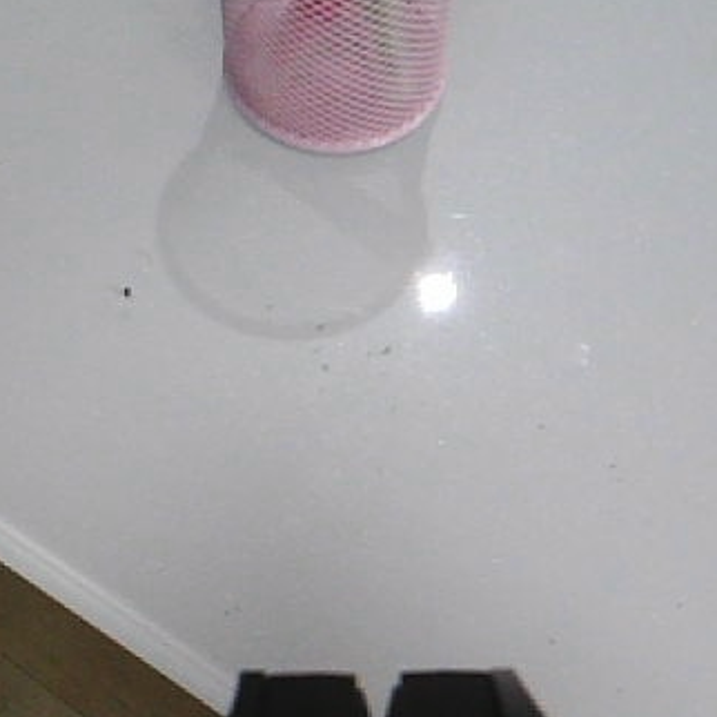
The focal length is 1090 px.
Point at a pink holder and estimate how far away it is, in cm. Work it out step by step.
Location: (335, 34)
Opposite edges: (226, 52), (444, 52)
Size in pixels = 444 - 226 = 218 px
Real size ≈ 7.4 cm
Distance = focal length × real size / size in pixels = 1090 × 7.4 / 218 = 37.0 cm
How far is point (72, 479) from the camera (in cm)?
33.4
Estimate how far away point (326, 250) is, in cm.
37.3
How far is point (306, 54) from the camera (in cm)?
35.0
